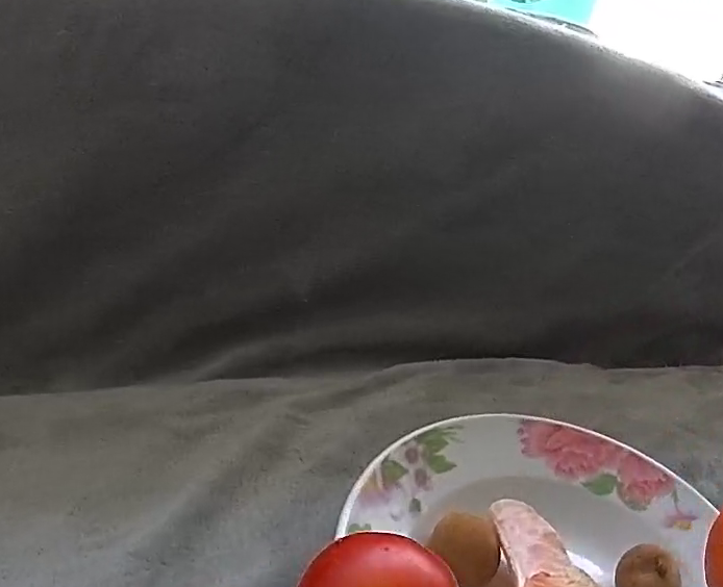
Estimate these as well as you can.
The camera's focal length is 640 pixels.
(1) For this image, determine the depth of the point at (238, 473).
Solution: Roughly 24.7 cm.
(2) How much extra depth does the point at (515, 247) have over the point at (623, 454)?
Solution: Roughly 9.6 cm.
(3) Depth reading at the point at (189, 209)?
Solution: Roughly 29.3 cm.
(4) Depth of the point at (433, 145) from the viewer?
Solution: Roughly 31.8 cm.
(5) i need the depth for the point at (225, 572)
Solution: Roughly 20.6 cm.
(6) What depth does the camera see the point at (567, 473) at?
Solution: Roughly 26.1 cm.
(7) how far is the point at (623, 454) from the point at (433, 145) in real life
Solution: Roughly 17.5 cm.
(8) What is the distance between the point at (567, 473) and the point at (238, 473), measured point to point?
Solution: Roughly 14.1 cm.
